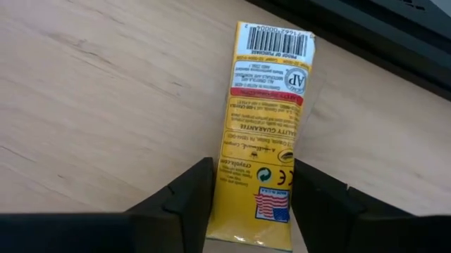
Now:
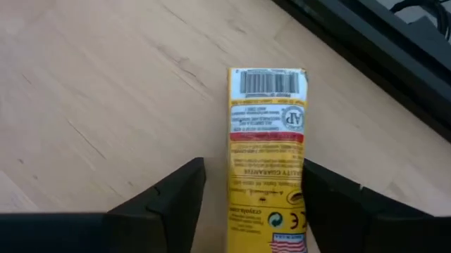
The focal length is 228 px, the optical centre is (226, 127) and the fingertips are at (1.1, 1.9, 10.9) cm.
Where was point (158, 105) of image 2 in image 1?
[66, 91]
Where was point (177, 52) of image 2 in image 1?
[73, 36]
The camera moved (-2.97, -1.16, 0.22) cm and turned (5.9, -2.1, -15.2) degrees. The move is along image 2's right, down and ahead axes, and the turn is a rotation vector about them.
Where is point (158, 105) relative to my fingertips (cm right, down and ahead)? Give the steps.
Same point in image 1: (66, 91)
Lens distortion: small
Without the rotation = (66, 91) rotated by (-5.9, 2.1, 15.2) degrees = (92, 77)
Parallax in x = 92 − 158 = -66 px
Pixels from centre = 92 − 226 = -134 px
Depth = (focal length × move right − pixels from centre × move ahead) / parallax = (228 × (-2.97) − (-134) × 0.22) / (-66) = (-677.16 − (-29.48)) / (-66) = -647.68 / (-66) = 9.8 cm
Right of the camera = (x − centre x) × depth / focal length = (158 − 226) × 9.8 / 228 = -2.9 cm
Down from the camera = (y − centre y) × depth / focal length = (105 − 127) × 9.8 / 228 = -0.9 cm
From the fingertips = (right, down, depth) − fingertips = (-2.9, -0.9, 9.8) − (1.1, 1.9, 10.9) = (-4.0, -2.8, -1.1) cm
Between the fingers? no
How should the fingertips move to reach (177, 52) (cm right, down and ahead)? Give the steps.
Same point in image 1: (73, 36)
Lens distortion: small
Without the rotation = (73, 36) rotated by (-5.9, 2.1, 15.2) degrees = (115, 31)
Parallax in x = 115 − 177 = -62 px
Pixels from centre = 115 − 226 = -111 px
Depth = (focal length × move right − pixels from centre × move ahead) / parallax = (228 × (-2.97) − (-111) × 0.22) / (-62) = (-677.16 − (-24.42)) / (-62) = -652.74 / (-62) = 10.5 cm
Right of the camera = (x − centre x) × depth / focal length = (177 − 226) × 10.5 / 228 = -2.3 cm
Down from the camera = (y − centre y) × depth / focal length = (52 − 127) × 10.5 / 228 = -3.5 cm
From the fingertips = (right, down, depth) − fingertips = (-2.3, -3.5, 10.5) − (1.1, 1.9, 10.9) = (-3.4, -5.4, -0.4) cm
Between the fingers? no
